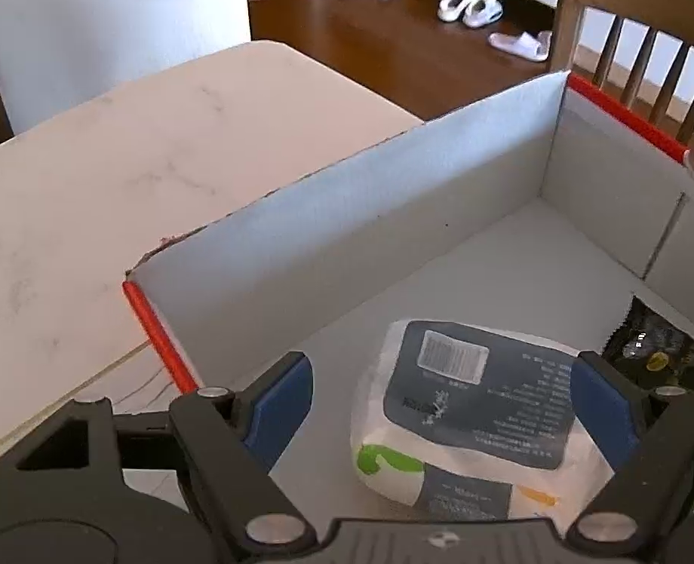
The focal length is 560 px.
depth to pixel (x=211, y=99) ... 47.9 cm.
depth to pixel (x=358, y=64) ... 189.2 cm.
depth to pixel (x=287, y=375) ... 12.6 cm.
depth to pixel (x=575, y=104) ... 31.1 cm.
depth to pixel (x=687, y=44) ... 62.9 cm.
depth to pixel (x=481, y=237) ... 36.5 cm.
